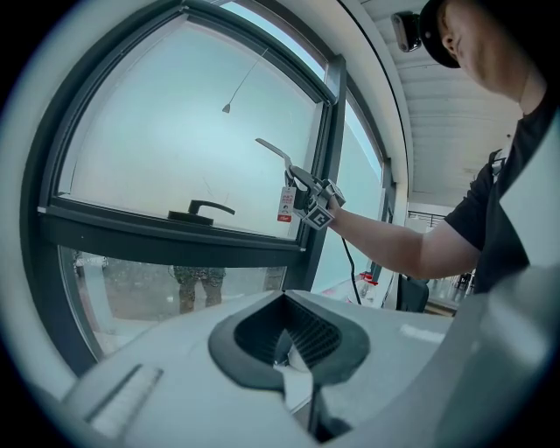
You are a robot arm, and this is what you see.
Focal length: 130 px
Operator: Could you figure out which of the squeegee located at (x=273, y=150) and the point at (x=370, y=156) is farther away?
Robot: The point at (x=370, y=156).
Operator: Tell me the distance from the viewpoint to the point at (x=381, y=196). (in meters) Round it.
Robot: About 1.69 meters.
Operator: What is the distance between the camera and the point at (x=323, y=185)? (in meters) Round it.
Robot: About 0.36 meters.
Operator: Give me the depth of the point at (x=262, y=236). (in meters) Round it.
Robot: About 0.44 meters.
